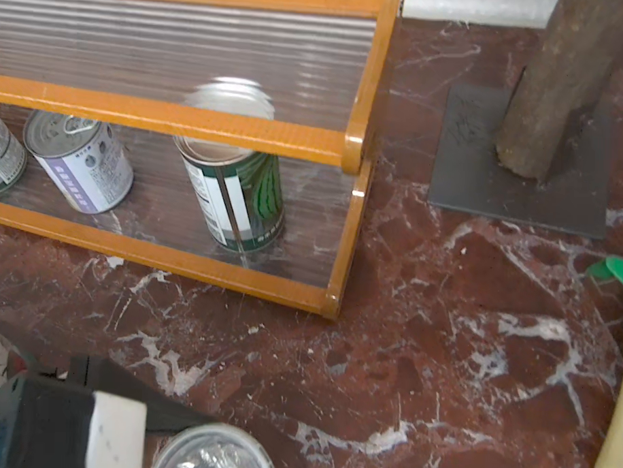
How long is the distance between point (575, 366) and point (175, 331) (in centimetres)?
32.2

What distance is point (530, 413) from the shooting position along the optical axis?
0.37 meters

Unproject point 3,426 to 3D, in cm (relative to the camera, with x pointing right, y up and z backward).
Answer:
(-9.0, -5.2, -11.8)

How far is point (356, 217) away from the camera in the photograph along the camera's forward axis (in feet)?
1.31

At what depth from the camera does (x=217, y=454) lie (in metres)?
0.23

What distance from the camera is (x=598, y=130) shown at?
0.49m

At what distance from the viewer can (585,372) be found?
0.38 metres

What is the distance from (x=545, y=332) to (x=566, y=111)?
0.16 meters

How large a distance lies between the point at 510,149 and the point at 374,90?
0.21 m

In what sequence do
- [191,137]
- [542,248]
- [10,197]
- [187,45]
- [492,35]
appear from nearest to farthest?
[191,137]
[187,45]
[542,248]
[10,197]
[492,35]

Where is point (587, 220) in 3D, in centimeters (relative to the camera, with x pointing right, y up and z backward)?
(23.1, 0.9, -44.1)

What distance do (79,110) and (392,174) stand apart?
293 millimetres

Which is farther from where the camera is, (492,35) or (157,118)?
(492,35)

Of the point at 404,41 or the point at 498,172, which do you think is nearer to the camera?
the point at 498,172

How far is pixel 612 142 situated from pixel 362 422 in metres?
0.34

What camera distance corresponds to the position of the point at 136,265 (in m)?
0.43

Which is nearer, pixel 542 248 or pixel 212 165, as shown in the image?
pixel 212 165

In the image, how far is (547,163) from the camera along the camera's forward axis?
44.2 cm

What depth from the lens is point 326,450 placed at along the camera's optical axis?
13.92 inches

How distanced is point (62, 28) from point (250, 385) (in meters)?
0.32

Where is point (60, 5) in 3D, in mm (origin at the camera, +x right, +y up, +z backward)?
(-218, 184, -374)

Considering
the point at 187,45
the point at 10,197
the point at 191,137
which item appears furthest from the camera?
the point at 10,197

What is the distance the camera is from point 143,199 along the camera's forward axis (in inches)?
18.13
